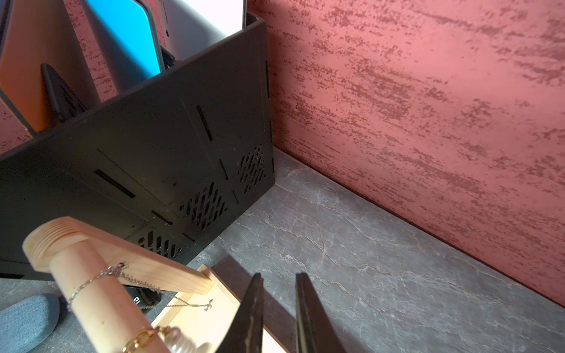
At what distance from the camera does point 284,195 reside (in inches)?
15.33

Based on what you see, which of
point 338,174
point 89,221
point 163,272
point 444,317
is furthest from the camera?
point 338,174

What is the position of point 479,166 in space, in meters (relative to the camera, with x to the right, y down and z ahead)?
(0.235, -0.006, 0.232)

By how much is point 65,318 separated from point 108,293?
0.346 m

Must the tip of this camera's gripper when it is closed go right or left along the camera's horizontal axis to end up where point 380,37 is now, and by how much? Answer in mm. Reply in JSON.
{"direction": "right", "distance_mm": 104}

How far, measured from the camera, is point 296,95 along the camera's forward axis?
32.8 cm

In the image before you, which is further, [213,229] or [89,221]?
[213,229]

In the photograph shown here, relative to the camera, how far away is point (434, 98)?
0.212 metres

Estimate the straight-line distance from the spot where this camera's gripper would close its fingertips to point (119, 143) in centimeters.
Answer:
13.7

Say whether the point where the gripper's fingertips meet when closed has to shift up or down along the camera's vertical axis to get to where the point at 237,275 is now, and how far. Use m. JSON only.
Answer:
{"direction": "down", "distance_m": 0.103}

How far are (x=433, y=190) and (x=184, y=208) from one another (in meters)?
0.345

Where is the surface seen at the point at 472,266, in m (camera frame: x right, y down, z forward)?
(0.311, 0.142, 0.318)

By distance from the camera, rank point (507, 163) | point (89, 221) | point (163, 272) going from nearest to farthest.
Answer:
point (89, 221), point (163, 272), point (507, 163)

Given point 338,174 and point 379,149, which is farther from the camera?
point 338,174

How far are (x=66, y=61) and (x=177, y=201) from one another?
16.8 cm

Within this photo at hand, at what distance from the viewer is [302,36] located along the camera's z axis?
25.2cm

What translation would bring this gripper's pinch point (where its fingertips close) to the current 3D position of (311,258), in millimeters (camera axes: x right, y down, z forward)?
(53, 82, 235)

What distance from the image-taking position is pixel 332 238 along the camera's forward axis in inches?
13.61

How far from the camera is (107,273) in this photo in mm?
99

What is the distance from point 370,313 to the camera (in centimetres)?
29.1

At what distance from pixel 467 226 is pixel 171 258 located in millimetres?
442

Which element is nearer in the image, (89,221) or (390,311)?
(89,221)

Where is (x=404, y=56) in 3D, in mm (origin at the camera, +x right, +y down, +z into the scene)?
(128, -110, 202)

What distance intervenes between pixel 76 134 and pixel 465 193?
1.311ft

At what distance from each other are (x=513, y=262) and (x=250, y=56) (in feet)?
1.486

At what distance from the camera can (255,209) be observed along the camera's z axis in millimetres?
375

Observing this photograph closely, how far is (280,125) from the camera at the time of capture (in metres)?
0.406
